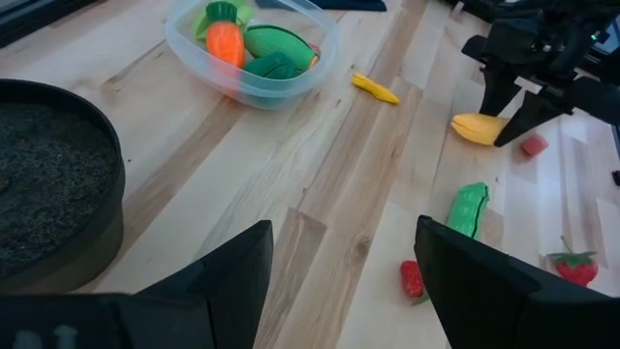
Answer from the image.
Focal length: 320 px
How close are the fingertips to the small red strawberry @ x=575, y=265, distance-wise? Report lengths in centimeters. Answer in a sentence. The straight-line distance between the gripper tips and the small red strawberry @ x=575, y=265 is 33.3 cm.
